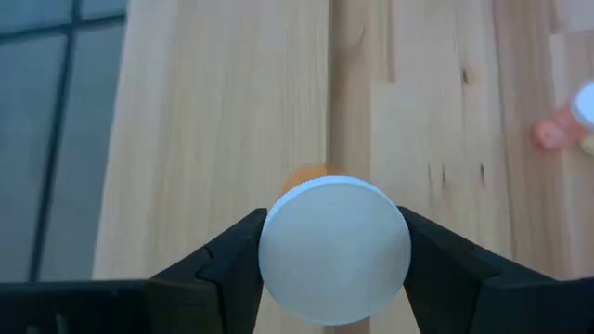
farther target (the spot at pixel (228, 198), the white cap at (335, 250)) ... The spot at pixel (228, 198)
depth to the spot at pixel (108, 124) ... 1.459 metres
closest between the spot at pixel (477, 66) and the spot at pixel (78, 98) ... The spot at pixel (477, 66)
